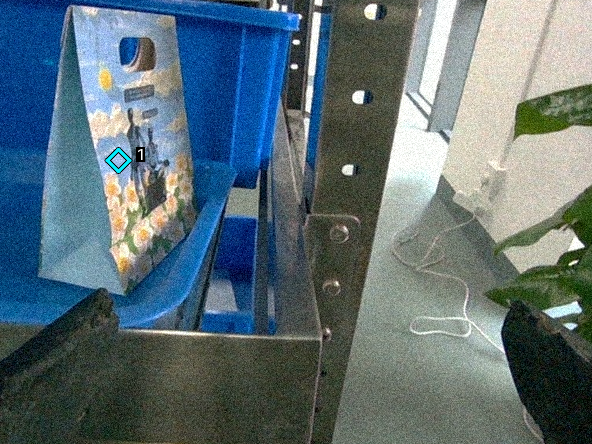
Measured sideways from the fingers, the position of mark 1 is 10cm to the left.
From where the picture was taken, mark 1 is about 27cm away.
